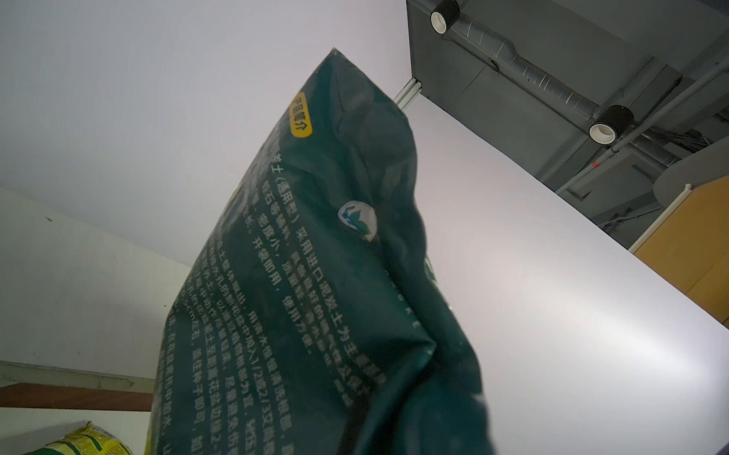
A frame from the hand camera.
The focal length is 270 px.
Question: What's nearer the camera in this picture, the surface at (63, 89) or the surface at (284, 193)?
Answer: It's the surface at (284, 193).

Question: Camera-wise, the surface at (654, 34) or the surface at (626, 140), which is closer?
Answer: That's the surface at (654, 34).

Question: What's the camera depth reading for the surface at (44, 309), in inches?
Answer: Estimated at 8.5 in.

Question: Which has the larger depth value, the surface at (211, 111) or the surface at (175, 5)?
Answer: The surface at (211, 111) is the farther one.

